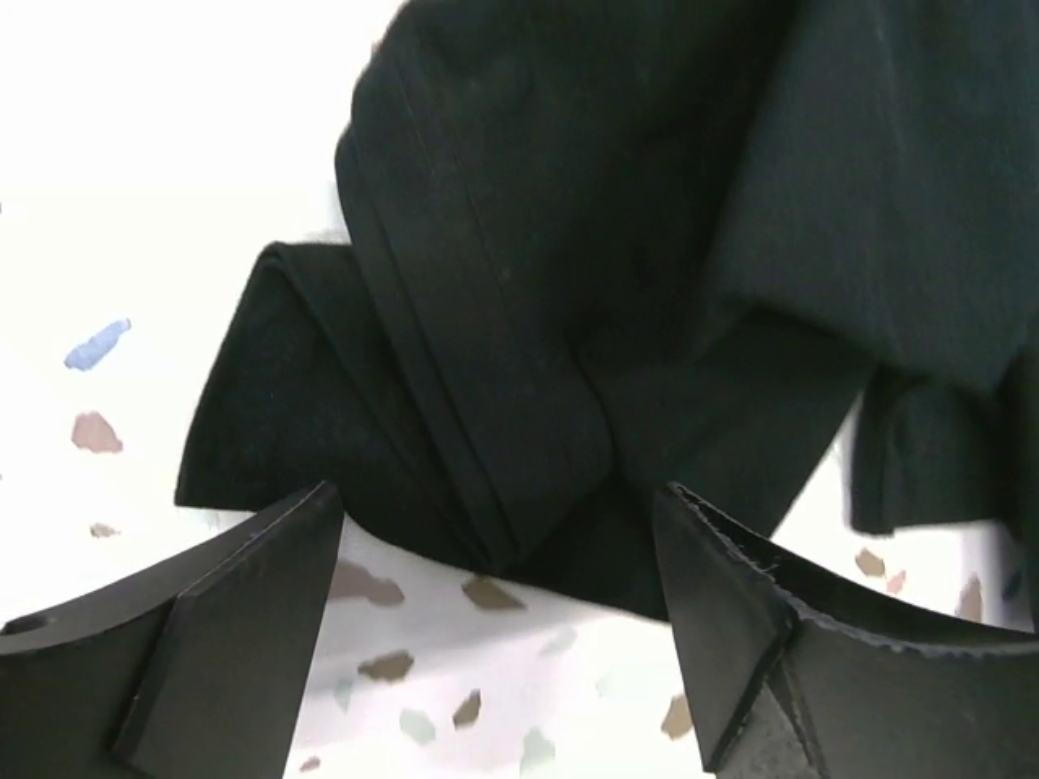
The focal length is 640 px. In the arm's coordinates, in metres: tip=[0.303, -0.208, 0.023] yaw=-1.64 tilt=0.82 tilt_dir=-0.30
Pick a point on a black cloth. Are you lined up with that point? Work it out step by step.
Black cloth: at (651, 228)
Where the gripper would land if it went straight down: (495, 499)
Error right in the image: about 0.039 m
Error up in the image: about 0.065 m
Image right, in the arm's axes = (cos(yaw), sin(yaw)) = (cos(-1.64), sin(-1.64)) = (-0.069, -0.998)
Image up, in the arm's axes = (-sin(yaw), cos(yaw)) = (0.998, -0.069)
Move = error right * image right + error up * image up = 0.039 * (-0.069, -0.998) + 0.065 * (0.998, -0.069) = (0.062, -0.043) m
Target = tip + move = (0.303, -0.208) + (0.062, -0.043) = (0.365, -0.251) m
Distance to move = sqrt(0.062^2 + (-0.043)^2) = 0.075 m
Lined up (within 0.02 m)? 0.075 >= 0.02, so no
